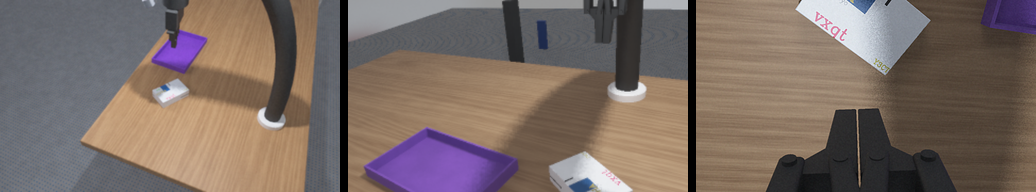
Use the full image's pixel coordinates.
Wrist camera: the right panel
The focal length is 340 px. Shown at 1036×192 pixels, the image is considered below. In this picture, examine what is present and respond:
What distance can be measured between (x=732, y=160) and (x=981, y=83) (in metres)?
0.318

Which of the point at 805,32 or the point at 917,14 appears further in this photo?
the point at 805,32

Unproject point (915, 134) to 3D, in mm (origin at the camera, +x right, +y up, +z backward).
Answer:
(62, -48, -424)

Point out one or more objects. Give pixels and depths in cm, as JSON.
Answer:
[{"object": "box", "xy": [865, 19], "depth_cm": 33.4}]

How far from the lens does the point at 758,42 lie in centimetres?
36.5

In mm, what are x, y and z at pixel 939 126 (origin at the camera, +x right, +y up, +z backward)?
(92, -38, -423)

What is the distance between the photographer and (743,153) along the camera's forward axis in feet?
1.361

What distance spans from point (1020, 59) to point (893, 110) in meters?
0.159

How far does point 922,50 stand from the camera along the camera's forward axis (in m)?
0.384

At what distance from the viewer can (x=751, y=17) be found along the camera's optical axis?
0.355 m

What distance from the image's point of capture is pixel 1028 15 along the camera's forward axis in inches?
14.79

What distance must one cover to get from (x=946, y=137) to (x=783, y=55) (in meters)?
0.224

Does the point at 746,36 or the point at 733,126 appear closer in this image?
the point at 746,36

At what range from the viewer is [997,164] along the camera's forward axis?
451 millimetres

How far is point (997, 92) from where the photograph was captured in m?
0.411

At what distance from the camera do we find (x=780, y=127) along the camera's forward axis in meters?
0.406

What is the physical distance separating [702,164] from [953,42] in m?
0.338
